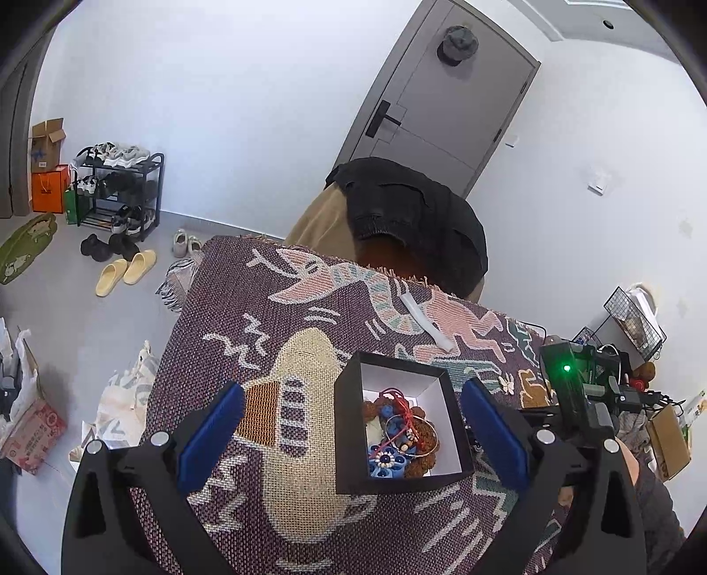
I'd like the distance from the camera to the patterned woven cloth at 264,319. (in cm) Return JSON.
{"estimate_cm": 29.7}

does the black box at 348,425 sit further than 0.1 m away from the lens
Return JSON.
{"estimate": true}

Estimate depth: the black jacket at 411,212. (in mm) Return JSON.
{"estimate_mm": 585}

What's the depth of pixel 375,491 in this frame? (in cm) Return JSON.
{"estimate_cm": 18.2}

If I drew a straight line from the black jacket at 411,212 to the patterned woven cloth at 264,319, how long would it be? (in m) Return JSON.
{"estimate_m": 0.431}

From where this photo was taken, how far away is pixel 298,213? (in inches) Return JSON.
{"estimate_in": 64.2}

